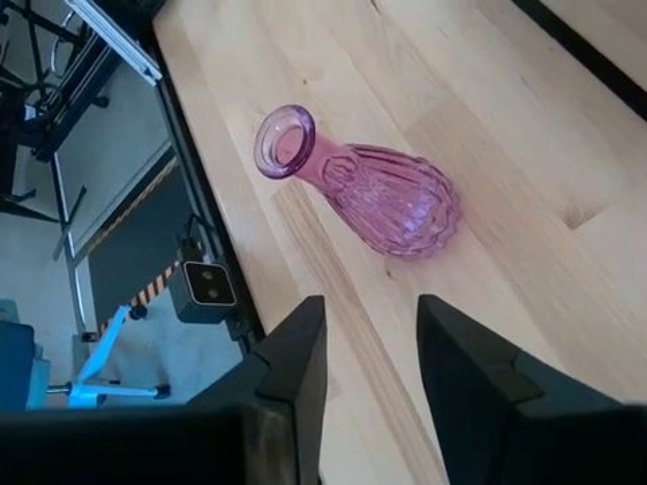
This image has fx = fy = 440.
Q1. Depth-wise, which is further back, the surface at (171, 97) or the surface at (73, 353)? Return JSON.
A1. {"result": "surface at (73, 353)"}

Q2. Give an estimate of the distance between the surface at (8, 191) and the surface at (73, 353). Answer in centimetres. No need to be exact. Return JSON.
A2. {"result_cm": 104}

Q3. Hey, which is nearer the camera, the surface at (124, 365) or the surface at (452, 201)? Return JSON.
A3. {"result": "surface at (452, 201)"}

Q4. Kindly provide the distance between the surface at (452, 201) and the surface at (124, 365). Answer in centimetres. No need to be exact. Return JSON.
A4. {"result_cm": 189}

